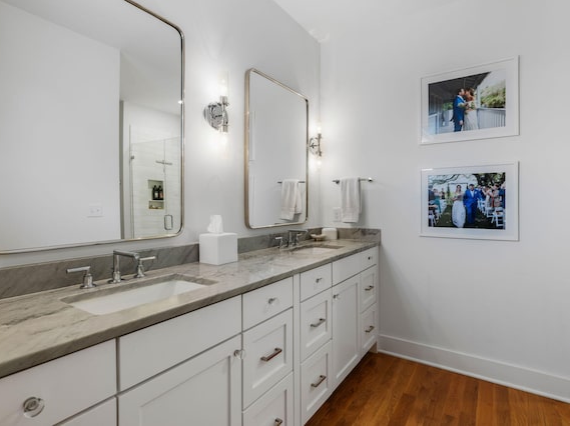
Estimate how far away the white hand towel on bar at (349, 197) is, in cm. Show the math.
Edge pixels: (349, 178), (350, 223)
Real size ≈ 36.6 cm
Size in the image = √((350 − 349)² + (223 − 178)²) = 45 px
Focal length ≈ 330 px
Depth = focal length × real size ÷ size in the image = 330 × 36.6 ÷ 45 = 268.4 cm
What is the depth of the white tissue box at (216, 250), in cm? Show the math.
Edge pixels: (199, 248), (238, 248)
Real size ≈ 20.4 cm
Size in the image = 238 − 199 = 39 px
Depth = focal length × real size ÷ size in the image = 330 × 20.4 ÷ 39 = 172.6 cm
